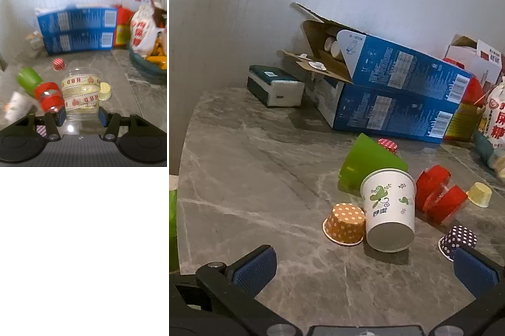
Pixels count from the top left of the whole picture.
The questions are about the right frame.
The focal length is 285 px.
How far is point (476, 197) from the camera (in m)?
0.48
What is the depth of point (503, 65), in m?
0.85
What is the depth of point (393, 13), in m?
0.71
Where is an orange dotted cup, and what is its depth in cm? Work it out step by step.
Position in the image: (345, 223)
Edge pixels: (322, 224), (365, 224)
Size in pixels = 365 - 322 = 43 px
Physical size ~ 4.8 cm
Distance from the camera = focal length * physical size / size in pixels = 285 * 4.8 / 43 = 31.8 cm
